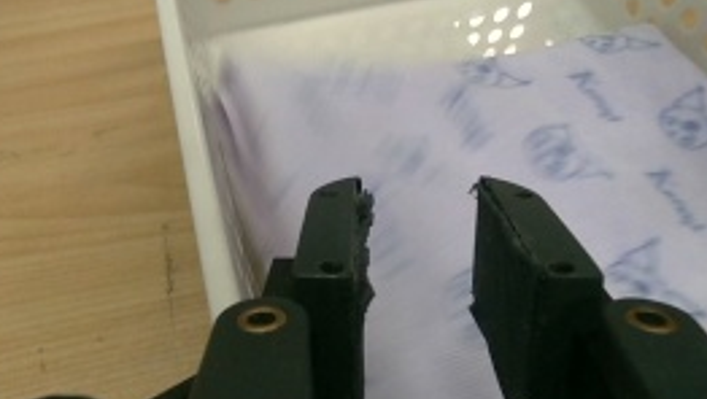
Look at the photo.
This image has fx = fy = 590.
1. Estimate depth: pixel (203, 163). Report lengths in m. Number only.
0.136
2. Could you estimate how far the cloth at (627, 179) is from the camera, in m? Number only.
0.203
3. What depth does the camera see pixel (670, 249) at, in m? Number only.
0.187
